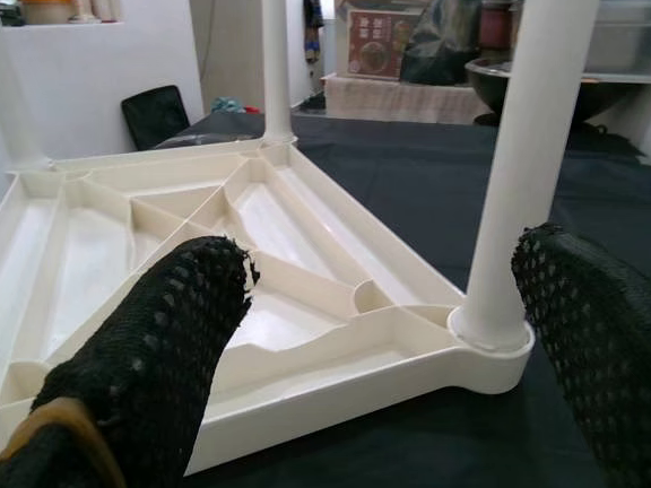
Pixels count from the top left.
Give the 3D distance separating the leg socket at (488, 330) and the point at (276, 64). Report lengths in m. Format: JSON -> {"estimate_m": 0.462}
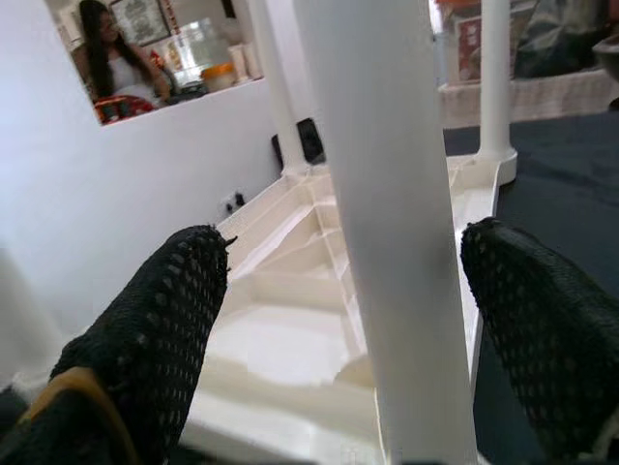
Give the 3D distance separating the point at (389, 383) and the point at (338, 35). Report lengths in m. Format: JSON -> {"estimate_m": 0.086}
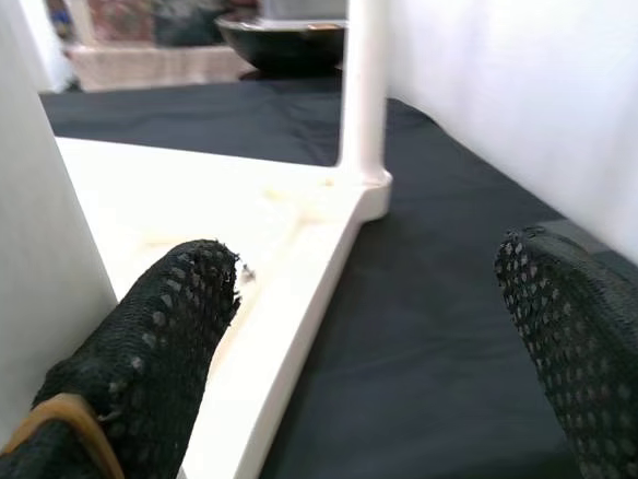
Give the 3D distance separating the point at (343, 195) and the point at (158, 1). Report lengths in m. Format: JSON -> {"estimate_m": 1.035}
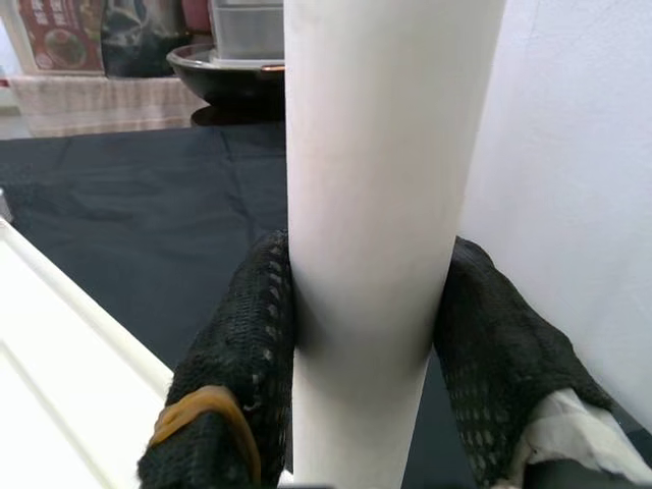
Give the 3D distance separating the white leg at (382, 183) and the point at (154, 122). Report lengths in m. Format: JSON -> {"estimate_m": 1.168}
